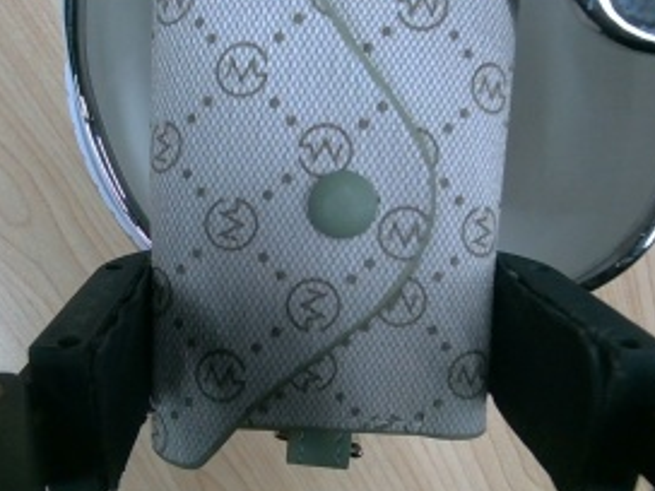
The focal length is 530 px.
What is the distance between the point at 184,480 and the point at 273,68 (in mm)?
189

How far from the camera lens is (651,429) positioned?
7.1cm

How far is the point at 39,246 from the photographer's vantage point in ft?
0.577

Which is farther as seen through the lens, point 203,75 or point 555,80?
point 555,80

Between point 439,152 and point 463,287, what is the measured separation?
2.2cm

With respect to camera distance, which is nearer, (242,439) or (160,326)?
(160,326)

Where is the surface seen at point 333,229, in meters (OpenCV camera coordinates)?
(0.001, -0.002, 0.082)

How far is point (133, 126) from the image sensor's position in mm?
118

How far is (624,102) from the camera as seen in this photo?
11.7cm

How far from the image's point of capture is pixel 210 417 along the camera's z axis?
0.085 meters

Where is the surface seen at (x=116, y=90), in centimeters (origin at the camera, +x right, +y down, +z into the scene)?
(-4.7, -3.5, 11.4)

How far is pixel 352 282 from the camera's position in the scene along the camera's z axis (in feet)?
0.276

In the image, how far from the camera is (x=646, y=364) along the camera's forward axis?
0.068 m

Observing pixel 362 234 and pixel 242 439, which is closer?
pixel 362 234

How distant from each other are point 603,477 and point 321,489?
180mm

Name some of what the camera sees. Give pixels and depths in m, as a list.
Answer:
- grey patterned pouch [323, 205]: 0.082 m

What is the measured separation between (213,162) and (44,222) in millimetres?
125

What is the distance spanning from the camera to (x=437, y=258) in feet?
0.279
